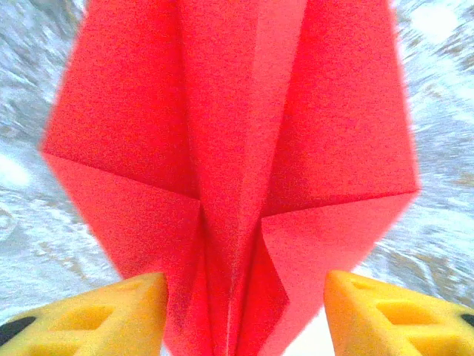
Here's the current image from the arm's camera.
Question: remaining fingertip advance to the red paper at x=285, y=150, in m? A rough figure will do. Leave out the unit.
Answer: 0.04

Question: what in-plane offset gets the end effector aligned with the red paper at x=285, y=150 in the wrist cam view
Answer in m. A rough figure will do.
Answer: right by 0.02 and up by 0.03

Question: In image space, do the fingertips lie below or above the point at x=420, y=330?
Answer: above

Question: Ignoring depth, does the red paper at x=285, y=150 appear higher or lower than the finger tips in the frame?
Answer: higher

